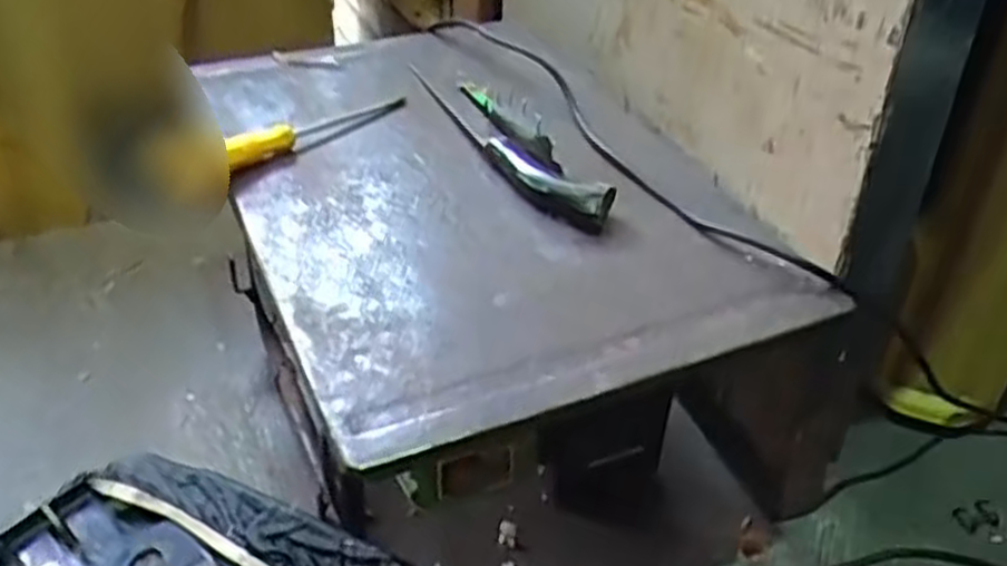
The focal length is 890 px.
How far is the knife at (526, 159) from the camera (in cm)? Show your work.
Opposite edges: (409, 67), (607, 219)
Physical span parallel to the image plane: about 19.2 cm
Span in pixels = sqrt((607 - 409)^2 + (219 - 67)^2) = 250 px
Distance = focal length * physical span / span in pixels = 890 * 19.2 / 250 = 68.4 cm
